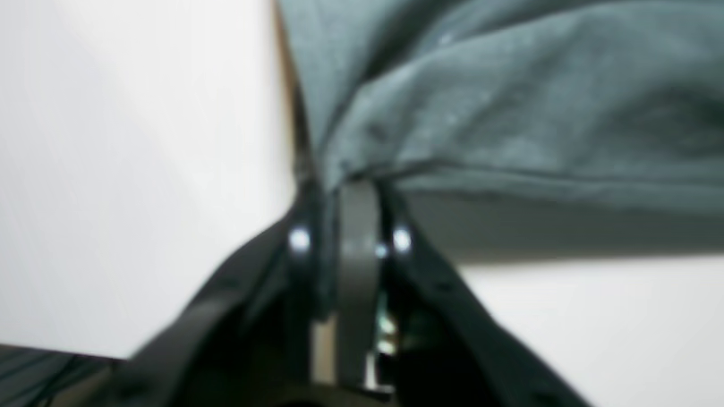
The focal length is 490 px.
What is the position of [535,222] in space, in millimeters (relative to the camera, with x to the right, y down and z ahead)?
(52, 6, 149)

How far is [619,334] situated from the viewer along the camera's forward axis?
0.15 meters

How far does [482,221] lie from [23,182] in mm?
167

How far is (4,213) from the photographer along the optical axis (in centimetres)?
18.0

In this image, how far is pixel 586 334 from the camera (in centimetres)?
15.1

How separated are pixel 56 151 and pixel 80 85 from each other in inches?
1.02

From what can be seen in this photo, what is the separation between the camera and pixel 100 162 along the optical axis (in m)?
0.17

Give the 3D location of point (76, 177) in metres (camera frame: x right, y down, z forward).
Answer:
(-0.105, -0.009, 0.174)

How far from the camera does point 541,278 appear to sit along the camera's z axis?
0.495 ft

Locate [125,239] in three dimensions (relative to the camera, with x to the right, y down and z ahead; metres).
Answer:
(-0.086, 0.013, 0.172)

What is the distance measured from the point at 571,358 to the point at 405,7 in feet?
0.38

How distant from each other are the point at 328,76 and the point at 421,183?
3.9cm

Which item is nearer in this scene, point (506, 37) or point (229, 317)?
point (229, 317)

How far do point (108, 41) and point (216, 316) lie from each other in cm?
13.8

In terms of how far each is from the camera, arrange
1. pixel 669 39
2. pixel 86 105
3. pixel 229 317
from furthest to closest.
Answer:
pixel 86 105
pixel 669 39
pixel 229 317

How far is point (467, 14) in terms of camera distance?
0.456ft

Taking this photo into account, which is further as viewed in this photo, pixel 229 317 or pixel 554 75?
pixel 554 75

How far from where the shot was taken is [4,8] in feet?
0.58

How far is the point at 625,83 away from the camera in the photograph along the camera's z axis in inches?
5.21

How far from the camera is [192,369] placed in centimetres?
6.4

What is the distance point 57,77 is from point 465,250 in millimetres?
156

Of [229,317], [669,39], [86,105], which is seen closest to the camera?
[229,317]
